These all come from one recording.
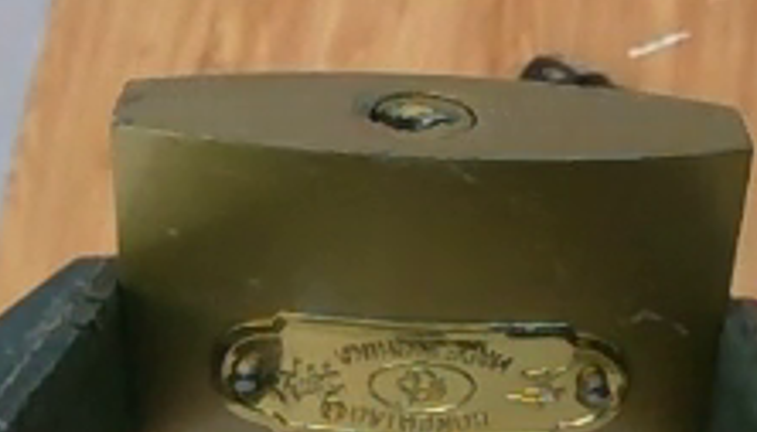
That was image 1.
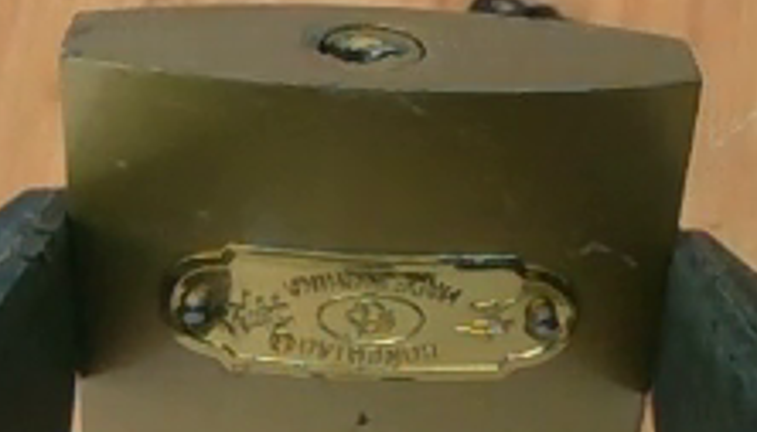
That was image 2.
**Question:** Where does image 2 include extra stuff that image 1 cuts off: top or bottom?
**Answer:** bottom

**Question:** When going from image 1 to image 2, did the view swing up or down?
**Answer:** down

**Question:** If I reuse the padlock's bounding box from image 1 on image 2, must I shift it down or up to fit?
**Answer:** up

